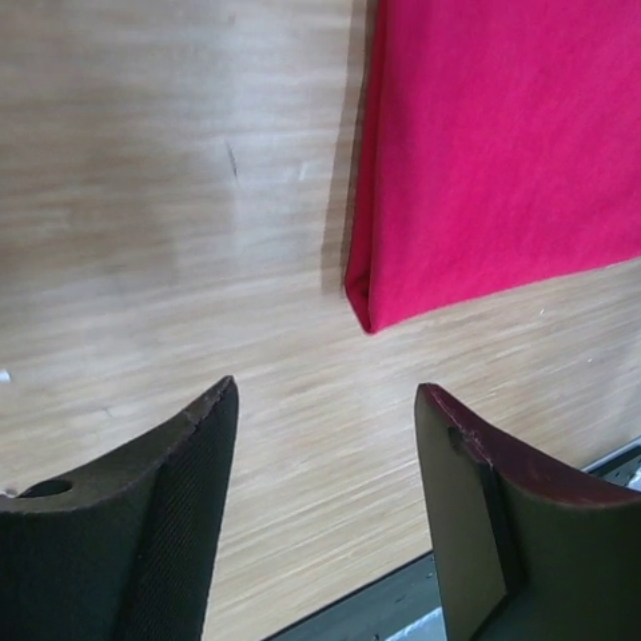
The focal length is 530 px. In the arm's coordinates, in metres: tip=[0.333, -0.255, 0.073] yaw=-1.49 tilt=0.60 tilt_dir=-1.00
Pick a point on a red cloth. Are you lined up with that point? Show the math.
Red cloth: pixel (544, 140)
Going straight down, the gripper lands at: (246, 292)
Error right in the picture ~ 0.129 m
Error up in the picture ~ 0.040 m
Picture right, in the arm's axes = (cos(yaw), sin(yaw)) = (cos(-1.49), sin(-1.49)) = (0.081, -0.997)
Picture up, in the arm's axes = (-sin(yaw), cos(yaw)) = (0.997, 0.081)
Move = error right * picture right + error up * picture up = 0.129 * (0.081, -0.997) + 0.040 * (0.997, 0.081) = (0.050, -0.125) m
Goal = tip + move = (0.333, -0.255) + (0.050, -0.125) = (0.383, -0.380) m
Length of the move = sqrt(0.050**2 + (-0.125)**2) = 0.135 m
Lined up (within 0.02 m)? 0.135 >= 0.02, so no
